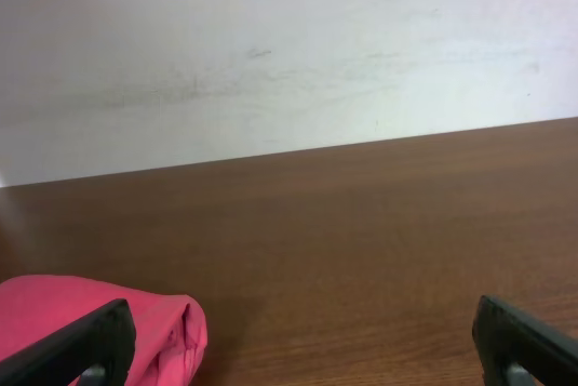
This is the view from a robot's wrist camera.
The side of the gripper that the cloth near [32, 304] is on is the left.
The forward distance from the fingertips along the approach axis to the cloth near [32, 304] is 5.3 in.
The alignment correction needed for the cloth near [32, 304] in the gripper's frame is 8.5 in to the left and 5.0 in down.
